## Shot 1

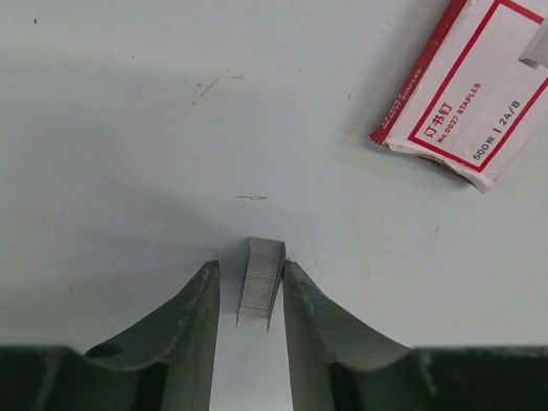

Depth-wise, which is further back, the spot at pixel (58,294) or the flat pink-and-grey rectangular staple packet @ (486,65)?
The spot at pixel (58,294).

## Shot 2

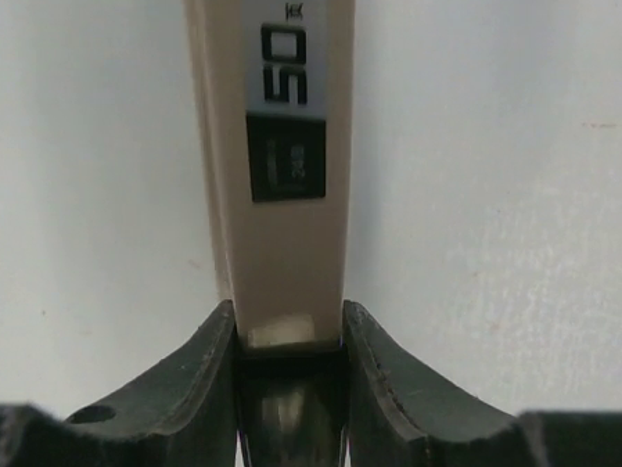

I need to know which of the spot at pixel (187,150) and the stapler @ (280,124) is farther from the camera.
The spot at pixel (187,150).

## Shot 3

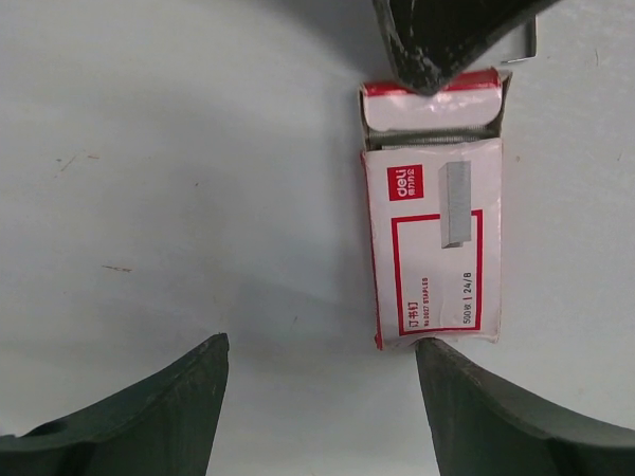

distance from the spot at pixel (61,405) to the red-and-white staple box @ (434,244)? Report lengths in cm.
18.1 cm.

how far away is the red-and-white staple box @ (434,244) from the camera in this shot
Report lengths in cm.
12.6 cm.

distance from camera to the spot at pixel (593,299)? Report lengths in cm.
14.1 cm.

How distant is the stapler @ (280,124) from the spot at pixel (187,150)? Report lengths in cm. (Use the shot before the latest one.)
10.4 cm.

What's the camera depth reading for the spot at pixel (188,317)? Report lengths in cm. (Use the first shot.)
9.5 cm.

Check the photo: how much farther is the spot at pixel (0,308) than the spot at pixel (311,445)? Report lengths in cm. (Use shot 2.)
9.8 cm.

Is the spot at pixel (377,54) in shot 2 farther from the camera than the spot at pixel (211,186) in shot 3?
Yep.

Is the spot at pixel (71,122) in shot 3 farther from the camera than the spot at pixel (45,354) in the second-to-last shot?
Nope.

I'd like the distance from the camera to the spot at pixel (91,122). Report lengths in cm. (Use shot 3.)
12.9 cm.

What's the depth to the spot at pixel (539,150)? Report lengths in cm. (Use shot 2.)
16.8 cm.

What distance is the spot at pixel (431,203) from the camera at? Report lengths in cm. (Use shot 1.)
14.3 cm.

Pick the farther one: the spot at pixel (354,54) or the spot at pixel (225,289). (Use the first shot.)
The spot at pixel (225,289).

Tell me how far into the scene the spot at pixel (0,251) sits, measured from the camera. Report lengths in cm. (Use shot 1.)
14.7 cm.

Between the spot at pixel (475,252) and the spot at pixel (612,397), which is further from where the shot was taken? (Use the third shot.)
The spot at pixel (612,397).

